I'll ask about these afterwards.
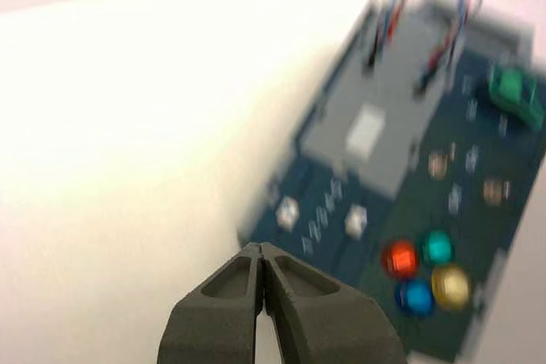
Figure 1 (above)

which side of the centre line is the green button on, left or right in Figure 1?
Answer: Right.
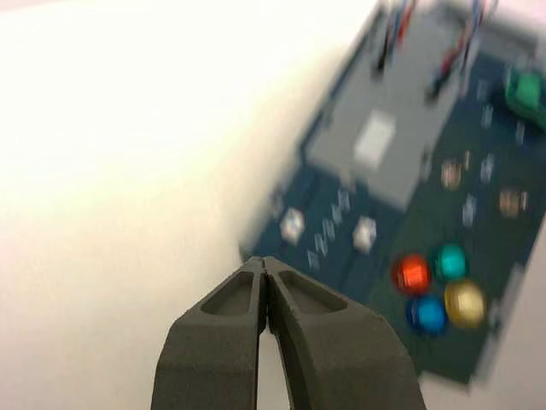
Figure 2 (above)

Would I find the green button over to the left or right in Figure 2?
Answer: Right.
